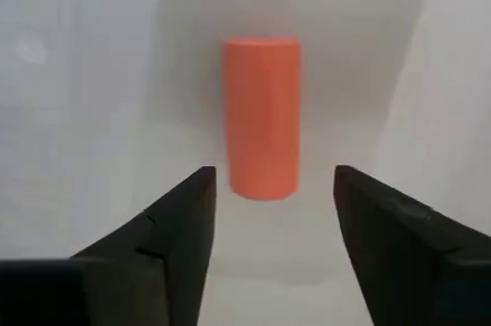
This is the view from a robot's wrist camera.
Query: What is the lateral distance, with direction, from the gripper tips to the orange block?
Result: 7 mm left.
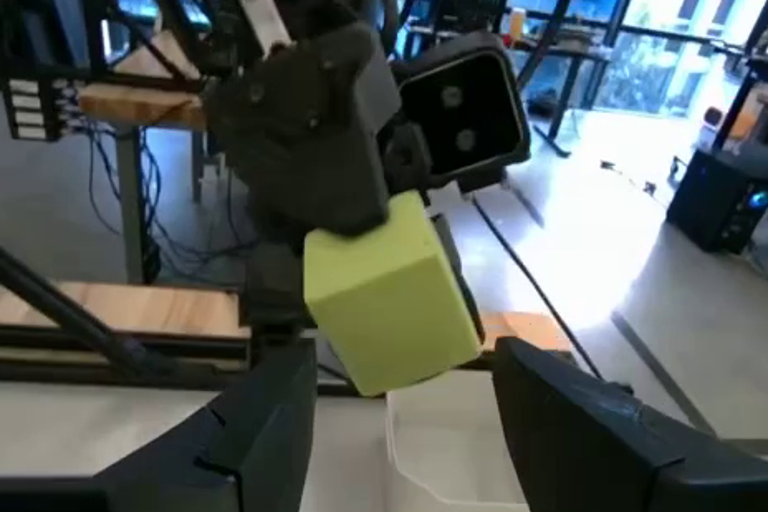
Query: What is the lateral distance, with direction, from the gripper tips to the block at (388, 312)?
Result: 6 mm left.
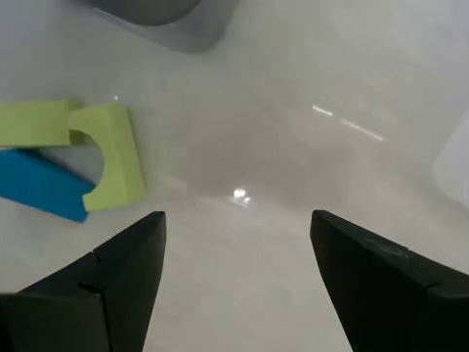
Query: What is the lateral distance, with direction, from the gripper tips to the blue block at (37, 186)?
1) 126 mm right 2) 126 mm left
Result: 2)
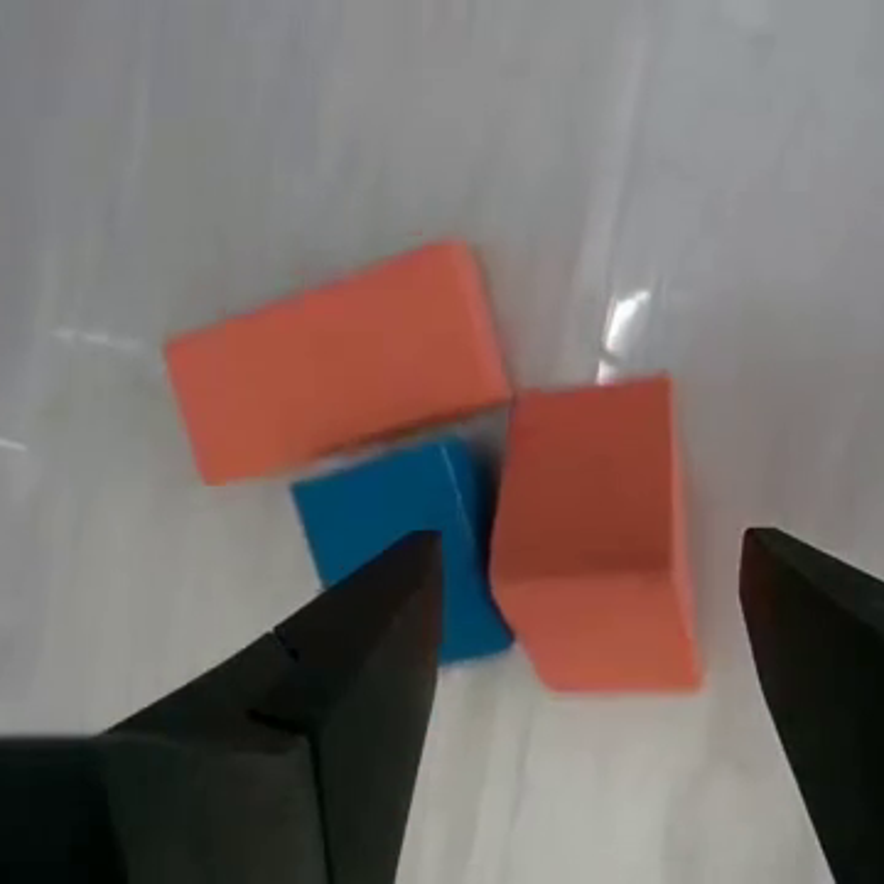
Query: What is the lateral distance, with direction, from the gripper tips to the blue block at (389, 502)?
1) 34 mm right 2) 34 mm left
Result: 2)
